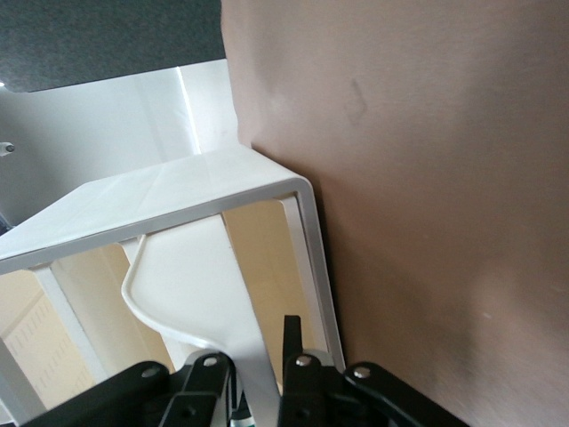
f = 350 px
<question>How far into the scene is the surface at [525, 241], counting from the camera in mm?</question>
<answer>107 mm</answer>
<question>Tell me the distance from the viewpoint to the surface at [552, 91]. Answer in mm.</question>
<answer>88 mm</answer>
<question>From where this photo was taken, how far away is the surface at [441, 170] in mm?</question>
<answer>138 mm</answer>
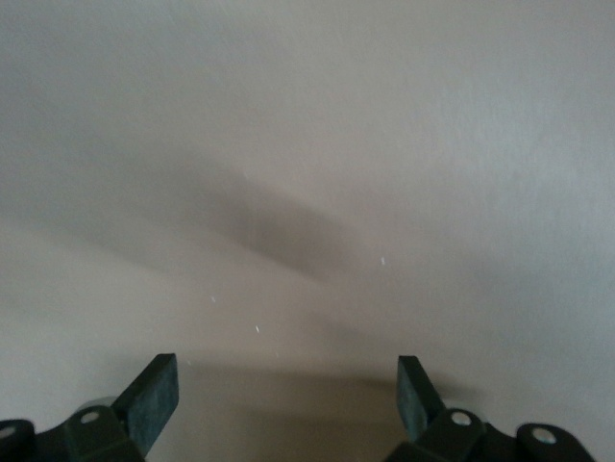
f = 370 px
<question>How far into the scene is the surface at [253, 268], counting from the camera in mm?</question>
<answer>235 mm</answer>
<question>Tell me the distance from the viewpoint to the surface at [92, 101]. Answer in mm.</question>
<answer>205 mm</answer>
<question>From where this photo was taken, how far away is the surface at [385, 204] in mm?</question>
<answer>216 mm</answer>
